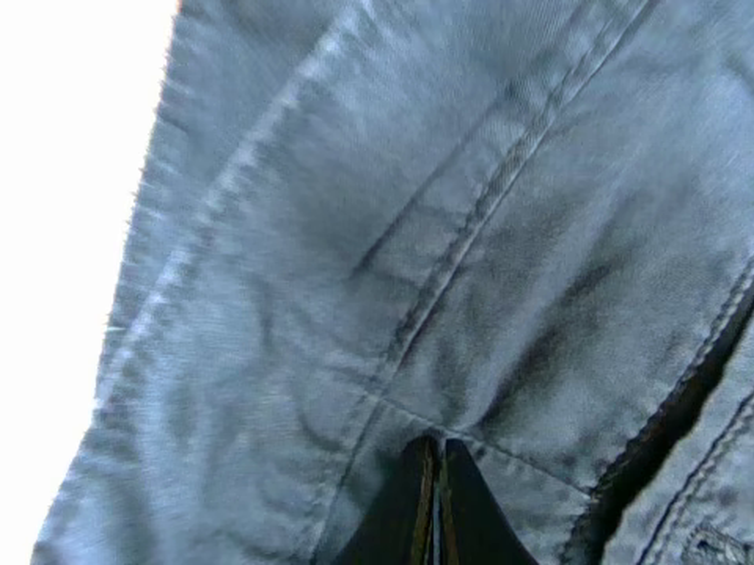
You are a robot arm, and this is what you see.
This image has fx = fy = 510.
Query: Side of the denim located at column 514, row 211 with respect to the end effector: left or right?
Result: right
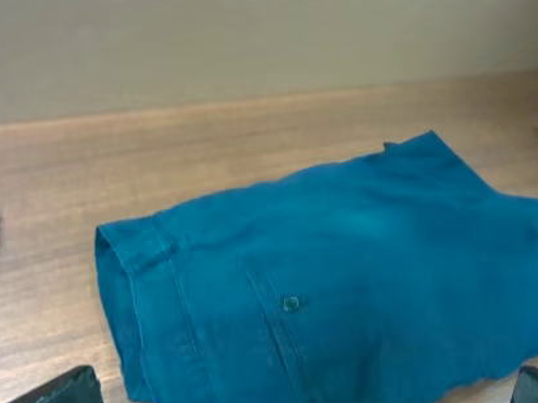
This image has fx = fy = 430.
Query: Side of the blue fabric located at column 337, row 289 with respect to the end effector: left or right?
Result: right
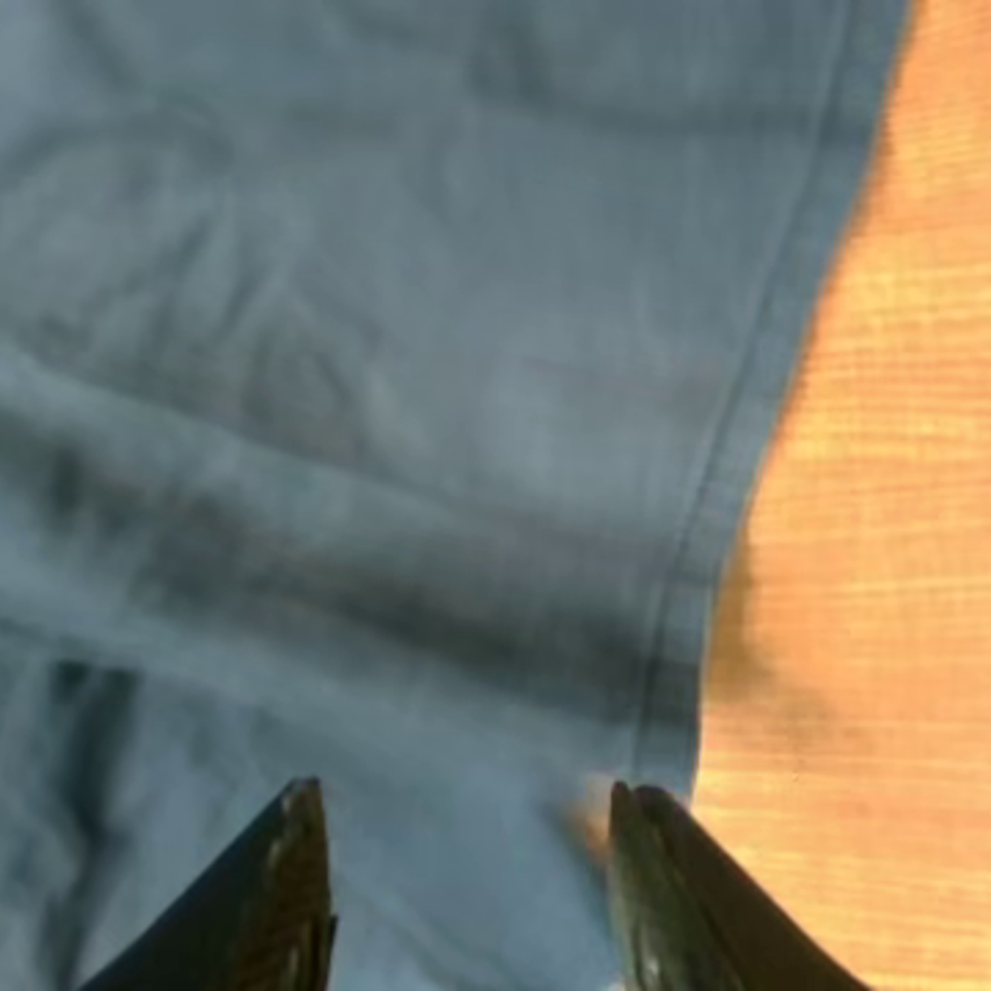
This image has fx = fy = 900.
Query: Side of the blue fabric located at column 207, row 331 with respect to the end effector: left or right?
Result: left
